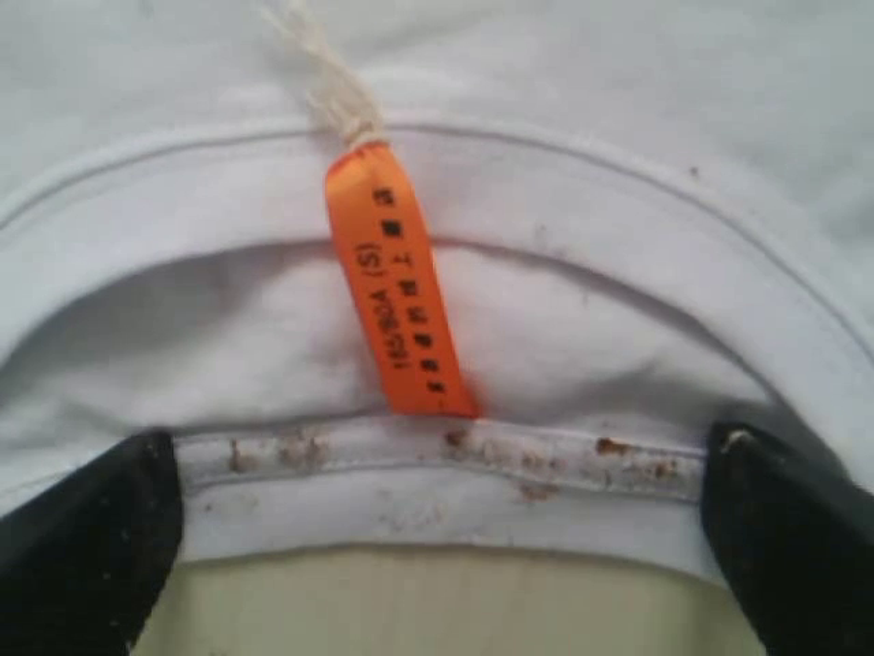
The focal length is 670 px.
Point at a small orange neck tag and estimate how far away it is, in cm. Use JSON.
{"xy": [377, 226], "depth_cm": 10.8}
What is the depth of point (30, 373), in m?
0.118
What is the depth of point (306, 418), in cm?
12.5
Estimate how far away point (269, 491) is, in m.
0.128
